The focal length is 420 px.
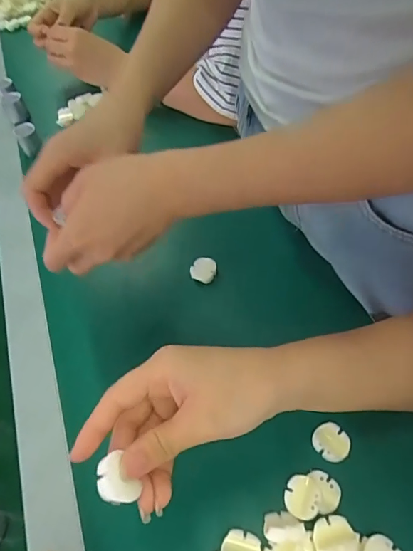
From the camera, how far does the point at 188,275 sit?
44.8 centimetres

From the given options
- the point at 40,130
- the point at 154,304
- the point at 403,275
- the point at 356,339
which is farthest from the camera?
the point at 40,130

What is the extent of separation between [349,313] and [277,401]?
18.5cm

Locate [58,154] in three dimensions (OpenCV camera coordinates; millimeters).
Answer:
(-116, -95, 330)

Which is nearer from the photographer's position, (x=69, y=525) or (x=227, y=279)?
(x=69, y=525)

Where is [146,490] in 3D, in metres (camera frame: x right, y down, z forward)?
(-0.034, 0.122, 0.240)

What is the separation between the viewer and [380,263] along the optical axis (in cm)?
37.0

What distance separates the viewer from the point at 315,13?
0.259 meters

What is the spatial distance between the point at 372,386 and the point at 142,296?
0.241 metres

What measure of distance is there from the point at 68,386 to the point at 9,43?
768 mm

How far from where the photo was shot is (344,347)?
0.965ft

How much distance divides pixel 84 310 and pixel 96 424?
20.4cm

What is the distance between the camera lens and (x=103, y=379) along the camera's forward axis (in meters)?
0.404

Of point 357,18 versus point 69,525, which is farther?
point 69,525

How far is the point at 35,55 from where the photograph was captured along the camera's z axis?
0.814m

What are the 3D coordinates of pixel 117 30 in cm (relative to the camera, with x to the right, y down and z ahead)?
(-17.4, -48.0, 82.9)

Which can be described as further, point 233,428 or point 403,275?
point 403,275

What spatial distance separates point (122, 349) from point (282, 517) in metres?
0.208

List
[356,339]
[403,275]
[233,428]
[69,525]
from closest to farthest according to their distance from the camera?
[233,428]
[356,339]
[69,525]
[403,275]

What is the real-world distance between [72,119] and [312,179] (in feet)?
1.608

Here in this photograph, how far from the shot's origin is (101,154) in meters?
0.338

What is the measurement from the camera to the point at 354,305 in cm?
40.9

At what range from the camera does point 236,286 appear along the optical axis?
44.4 cm
